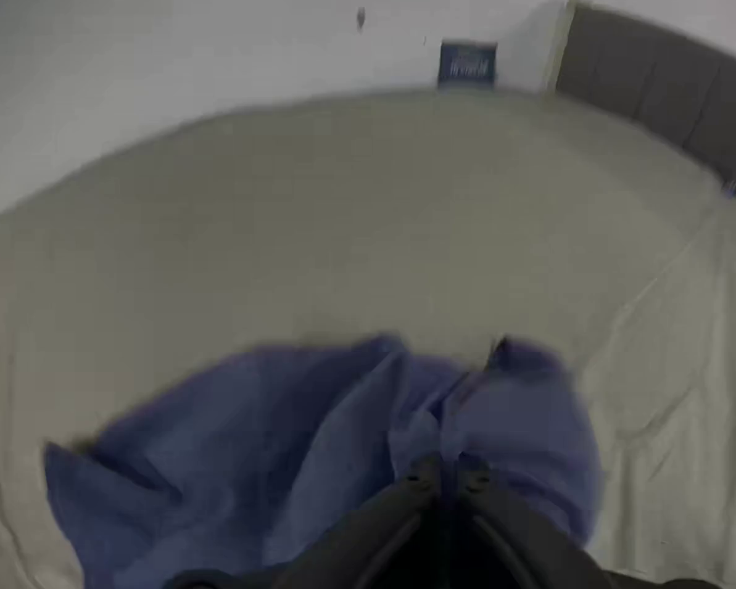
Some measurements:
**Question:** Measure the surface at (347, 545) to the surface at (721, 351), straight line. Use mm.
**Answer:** 363 mm

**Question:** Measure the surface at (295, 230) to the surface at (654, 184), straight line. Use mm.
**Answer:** 525 mm

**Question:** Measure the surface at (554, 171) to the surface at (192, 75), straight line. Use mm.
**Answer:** 783 mm

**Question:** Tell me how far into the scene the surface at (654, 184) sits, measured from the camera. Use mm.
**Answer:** 402 mm

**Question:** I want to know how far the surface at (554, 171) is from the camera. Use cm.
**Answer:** 41.7 cm

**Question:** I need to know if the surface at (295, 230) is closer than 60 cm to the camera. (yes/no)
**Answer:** Yes

